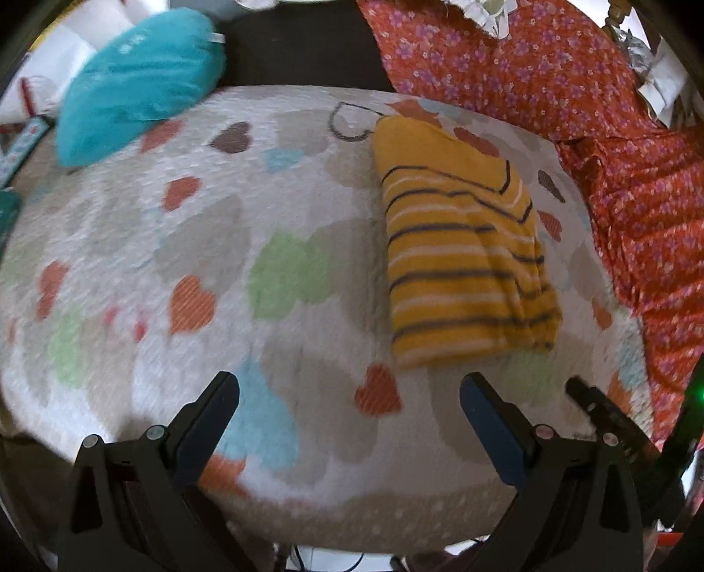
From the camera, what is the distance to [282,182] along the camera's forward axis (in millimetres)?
306

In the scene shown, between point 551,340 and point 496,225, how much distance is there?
149mm

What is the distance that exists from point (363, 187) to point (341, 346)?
0.191 m

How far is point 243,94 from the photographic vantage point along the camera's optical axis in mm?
390

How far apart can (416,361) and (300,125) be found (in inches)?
14.72

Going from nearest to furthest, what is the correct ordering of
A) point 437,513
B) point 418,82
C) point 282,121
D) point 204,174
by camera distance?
point 437,513 → point 204,174 → point 282,121 → point 418,82

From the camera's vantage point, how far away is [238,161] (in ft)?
1.053

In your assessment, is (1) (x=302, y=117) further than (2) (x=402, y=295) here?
Yes

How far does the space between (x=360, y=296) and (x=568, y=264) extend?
0.345 meters

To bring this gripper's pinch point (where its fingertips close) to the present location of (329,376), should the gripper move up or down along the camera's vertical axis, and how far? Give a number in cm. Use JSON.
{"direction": "down", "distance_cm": 3.5}

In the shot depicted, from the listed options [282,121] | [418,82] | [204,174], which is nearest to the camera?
[204,174]

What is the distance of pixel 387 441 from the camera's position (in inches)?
8.28

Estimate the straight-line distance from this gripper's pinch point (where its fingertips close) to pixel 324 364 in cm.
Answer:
10.5

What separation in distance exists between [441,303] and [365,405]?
108mm

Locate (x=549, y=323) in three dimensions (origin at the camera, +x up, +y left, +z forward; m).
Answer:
(-0.029, -0.209, 0.228)

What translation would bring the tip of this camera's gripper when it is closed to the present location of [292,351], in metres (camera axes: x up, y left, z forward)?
(-0.015, 0.050, 0.100)

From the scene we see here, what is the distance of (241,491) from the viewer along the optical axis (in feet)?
0.618

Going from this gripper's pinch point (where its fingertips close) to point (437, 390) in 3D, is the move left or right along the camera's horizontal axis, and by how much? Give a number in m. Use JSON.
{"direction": "right", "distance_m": 0.082}

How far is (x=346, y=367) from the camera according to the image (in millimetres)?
231

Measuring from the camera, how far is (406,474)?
0.661ft

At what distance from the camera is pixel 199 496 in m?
0.178

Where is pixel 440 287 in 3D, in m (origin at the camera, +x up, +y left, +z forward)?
(0.006, -0.076, 0.218)

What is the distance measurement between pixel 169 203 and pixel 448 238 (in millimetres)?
338

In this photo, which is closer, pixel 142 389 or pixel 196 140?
pixel 142 389

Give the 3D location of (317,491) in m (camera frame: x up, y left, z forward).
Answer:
(-0.173, 0.028, 0.193)

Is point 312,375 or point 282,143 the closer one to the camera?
point 312,375

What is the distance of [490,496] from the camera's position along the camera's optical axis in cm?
19.6
